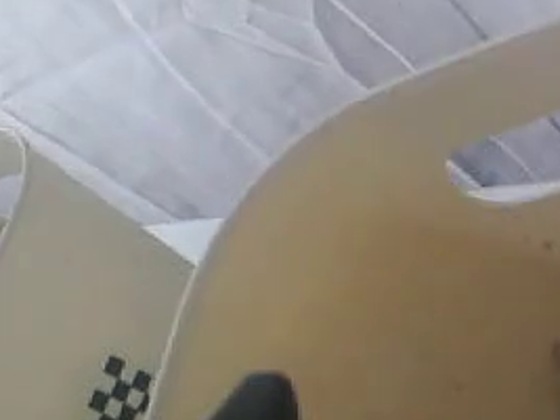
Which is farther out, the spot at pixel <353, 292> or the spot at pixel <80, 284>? The spot at pixel <80, 284>.
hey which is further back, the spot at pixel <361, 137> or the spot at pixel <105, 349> The spot at pixel <105, 349>.
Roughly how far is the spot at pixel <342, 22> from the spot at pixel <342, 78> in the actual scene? 4.9 cm.
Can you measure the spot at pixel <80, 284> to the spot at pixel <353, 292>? 15.4 cm.
